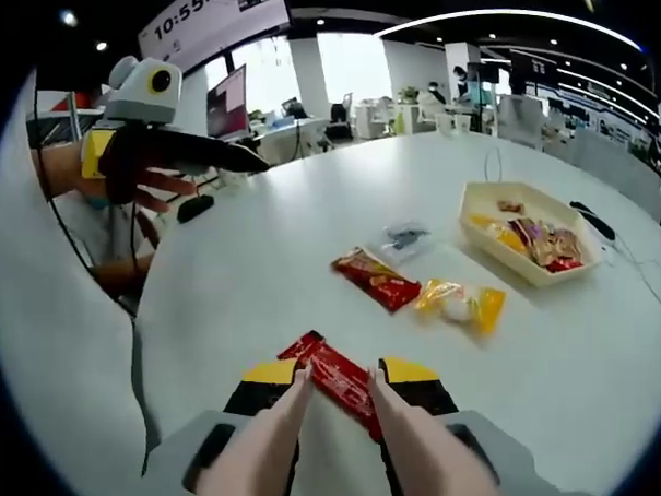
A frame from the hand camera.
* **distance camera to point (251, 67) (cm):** 293
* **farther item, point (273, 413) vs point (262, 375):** point (262, 375)
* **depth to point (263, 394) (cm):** 7
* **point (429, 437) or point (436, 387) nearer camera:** point (429, 437)
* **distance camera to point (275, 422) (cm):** 5
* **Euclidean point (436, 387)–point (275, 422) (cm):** 6
